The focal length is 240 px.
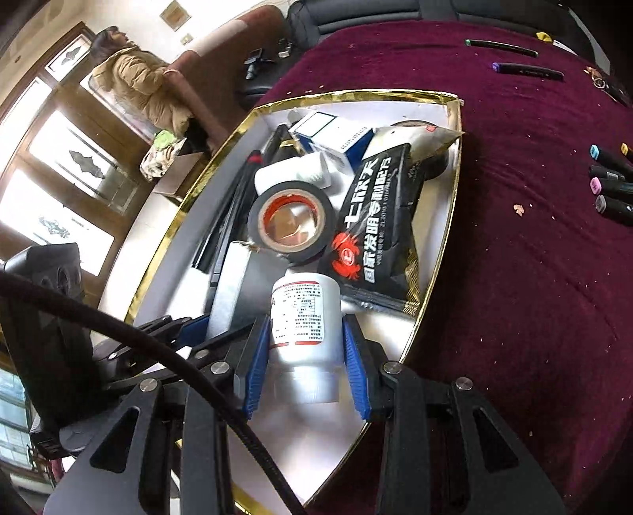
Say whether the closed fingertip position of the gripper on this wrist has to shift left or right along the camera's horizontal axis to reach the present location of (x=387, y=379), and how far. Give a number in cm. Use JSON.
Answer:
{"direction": "right", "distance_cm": 2.7}

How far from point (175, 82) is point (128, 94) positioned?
27.2 centimetres

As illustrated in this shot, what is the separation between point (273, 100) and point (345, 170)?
23.9 cm

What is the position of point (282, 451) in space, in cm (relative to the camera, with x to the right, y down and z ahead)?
(-1.5, 12.6, 12.7)

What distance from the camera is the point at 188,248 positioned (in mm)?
246

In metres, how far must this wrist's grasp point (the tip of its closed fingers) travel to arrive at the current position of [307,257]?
0.046

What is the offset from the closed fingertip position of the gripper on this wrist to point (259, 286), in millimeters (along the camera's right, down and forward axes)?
(-28, -22, 14)

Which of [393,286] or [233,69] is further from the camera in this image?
[233,69]

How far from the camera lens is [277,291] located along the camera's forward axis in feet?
0.414

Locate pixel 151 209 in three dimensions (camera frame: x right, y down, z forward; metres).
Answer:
(-1.607, -0.550, 2.154)

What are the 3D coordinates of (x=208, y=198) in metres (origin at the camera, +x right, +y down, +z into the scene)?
(-0.107, -0.070, 0.249)

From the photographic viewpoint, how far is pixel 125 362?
10.4 cm

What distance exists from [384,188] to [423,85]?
0.207 metres

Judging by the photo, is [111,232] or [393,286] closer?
[393,286]

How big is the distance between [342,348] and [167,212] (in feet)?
7.370

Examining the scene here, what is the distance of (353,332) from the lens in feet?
0.343

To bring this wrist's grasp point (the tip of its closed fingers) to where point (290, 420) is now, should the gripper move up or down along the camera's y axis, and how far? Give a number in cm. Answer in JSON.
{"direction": "down", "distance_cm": 6.7}

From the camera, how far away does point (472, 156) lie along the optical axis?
14.9 cm

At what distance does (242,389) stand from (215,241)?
184mm

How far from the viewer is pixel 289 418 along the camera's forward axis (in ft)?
0.447

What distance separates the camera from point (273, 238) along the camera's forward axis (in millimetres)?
167

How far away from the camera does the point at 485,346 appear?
10.3 cm

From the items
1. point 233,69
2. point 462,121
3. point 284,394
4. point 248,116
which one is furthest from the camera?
point 233,69

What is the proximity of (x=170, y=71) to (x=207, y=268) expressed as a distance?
115.9 cm

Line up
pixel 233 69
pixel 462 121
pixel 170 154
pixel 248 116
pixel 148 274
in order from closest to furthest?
pixel 462 121, pixel 148 274, pixel 248 116, pixel 233 69, pixel 170 154

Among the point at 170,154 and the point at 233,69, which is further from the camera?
the point at 170,154

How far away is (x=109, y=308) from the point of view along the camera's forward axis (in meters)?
1.881
